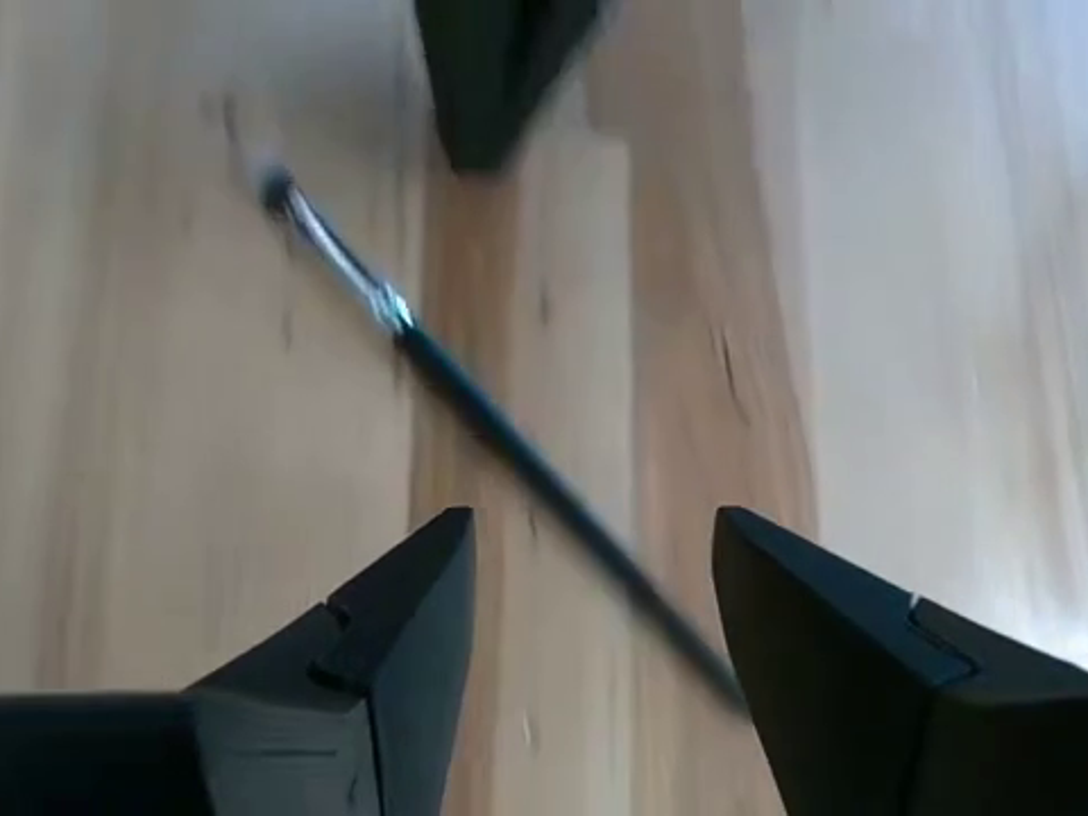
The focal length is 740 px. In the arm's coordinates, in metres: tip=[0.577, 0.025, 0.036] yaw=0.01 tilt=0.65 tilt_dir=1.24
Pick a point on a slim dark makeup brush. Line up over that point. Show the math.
Slim dark makeup brush: at (477, 409)
Where the gripper would land: (552, 545)
Gap right in the picture ≈ -0.015 m
Gap up in the picture ≈ 0.025 m
Picture right, in the arm's axes = (cos(yaw), sin(yaw)) = (cos(0.01), sin(0.01)) = (1.000, 0.010)
Picture up, in the arm's axes = (-sin(yaw), cos(yaw)) = (-0.010, 1.000)
Move = gap right × picture right + gap up × picture up = -0.015 × (1.000, 0.010) + 0.025 × (-0.010, 1.000) = (-0.015, 0.025) m
Target = tip + move = (0.577, 0.025) + (-0.015, 0.025) = (0.562, 0.050) m
Distance to move = √((-0.015)² + 0.025²) = 0.029 m
Lined up already (within 0.02 m)? 0.029 ≥ 0.02, so no
